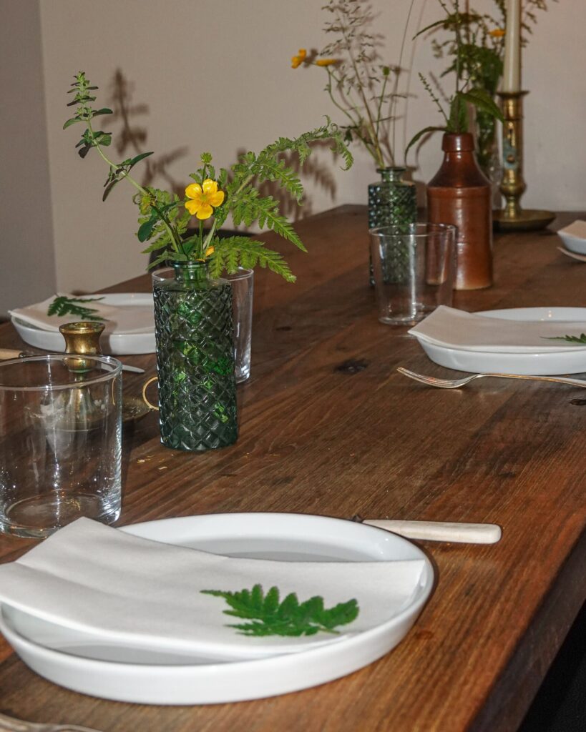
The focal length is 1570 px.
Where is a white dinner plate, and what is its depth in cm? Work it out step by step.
Position in the image: (108, 337)
Opposite edges: (21, 337), (153, 323)
Size in the image = √((153 - 21)² + (337 - 323)²) = 133 px
True size ≈ 15.5 cm
Depth = focal length × true size / size in the image = 1570 × 15.5 / 133 = 183.0 cm
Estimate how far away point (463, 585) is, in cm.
125.1
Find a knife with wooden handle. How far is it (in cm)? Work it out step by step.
Position in the image: (439, 530)
Opposite edges: (355, 520), (501, 535)
Size in the image = √((501 - 355)² + (535 - 520)²) = 147 px
True size ≈ 12.2 cm
Depth = focal length × true size / size in the image = 1570 × 12.2 / 147 = 130.3 cm
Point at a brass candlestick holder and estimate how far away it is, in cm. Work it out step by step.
Position in the image: (516, 172)
Opposite edges: (508, 91), (520, 231)
Size in the image = √((520 - 508)² + (231 - 91)²) = 141 px
True size ≈ 23.2 cm
Depth = focal length × true size / size in the image = 1570 × 23.2 / 141 = 258.3 cm
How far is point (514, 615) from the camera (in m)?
1.219
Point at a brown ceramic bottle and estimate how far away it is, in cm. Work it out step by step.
Position in the image: (464, 210)
Opposite edges: (451, 132), (476, 289)
Size in the image = √((476 - 451)² + (289 - 132)²) = 159 px
True size ≈ 21.0 cm
Depth = focal length × true size / size in the image = 1570 × 21.0 / 159 = 207.4 cm
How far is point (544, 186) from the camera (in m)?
2.950
